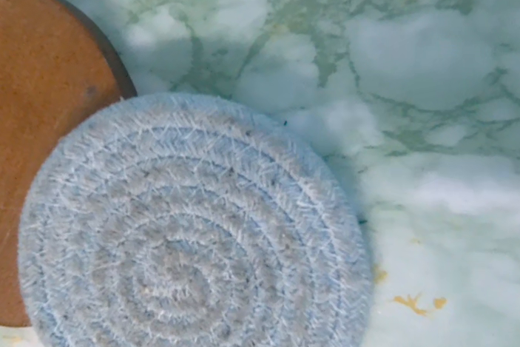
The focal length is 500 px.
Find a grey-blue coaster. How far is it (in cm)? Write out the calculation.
Pixel: (191, 265)
Endpoints: (18, 233), (371, 294)
Span in pixels = √((371 - 18)² + (294 - 233)²) = 358 px
Actual span ≈ 10.7 cm
Distance = focal length · actual span / span in pixels = 500 · 10.7 / 358 = 14.9 cm
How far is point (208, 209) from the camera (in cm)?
14.4
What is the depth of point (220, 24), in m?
0.14
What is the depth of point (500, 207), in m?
0.13
